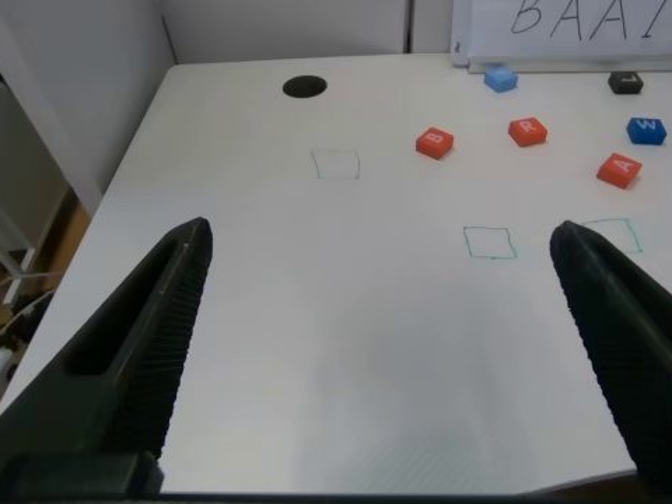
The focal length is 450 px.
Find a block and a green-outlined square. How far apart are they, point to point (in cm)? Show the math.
Block: at (527, 130), depth ≈ 48.9 cm
Green-outlined square: at (489, 245), depth ≈ 40.3 cm
Offset in the image plane ≈ 14.3 cm
Depth offset = 48.9 − 40.3 = 8.6 cm
Straight-line distance = √(offset in the image plane² + depth offset²) = √(14.3² + 8.6²) = 16.7 cm
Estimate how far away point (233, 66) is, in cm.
64.8
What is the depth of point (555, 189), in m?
0.449
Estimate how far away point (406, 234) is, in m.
0.415
